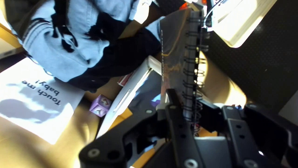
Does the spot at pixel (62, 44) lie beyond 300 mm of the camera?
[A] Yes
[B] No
A
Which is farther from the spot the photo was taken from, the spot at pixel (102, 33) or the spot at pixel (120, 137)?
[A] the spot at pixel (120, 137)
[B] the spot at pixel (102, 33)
B
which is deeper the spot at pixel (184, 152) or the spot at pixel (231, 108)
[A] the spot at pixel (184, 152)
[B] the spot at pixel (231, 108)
B
